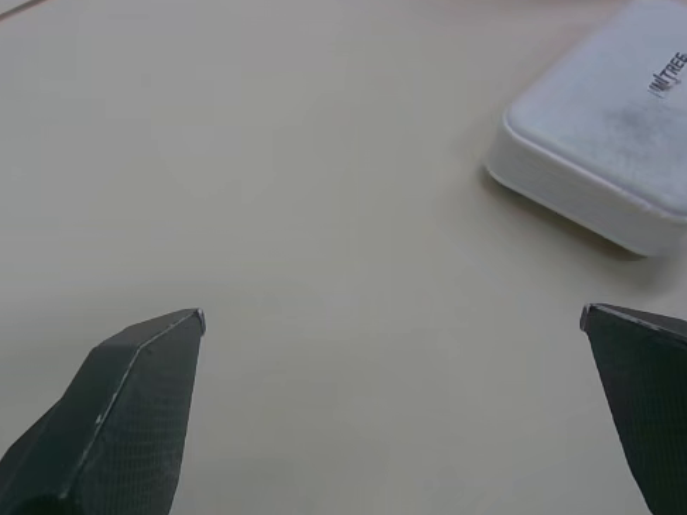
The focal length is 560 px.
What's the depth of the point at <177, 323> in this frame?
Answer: 8.9 cm
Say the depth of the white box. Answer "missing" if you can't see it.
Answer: 21.8 cm
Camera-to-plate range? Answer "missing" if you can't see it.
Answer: missing
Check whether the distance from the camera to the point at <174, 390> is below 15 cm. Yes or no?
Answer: yes
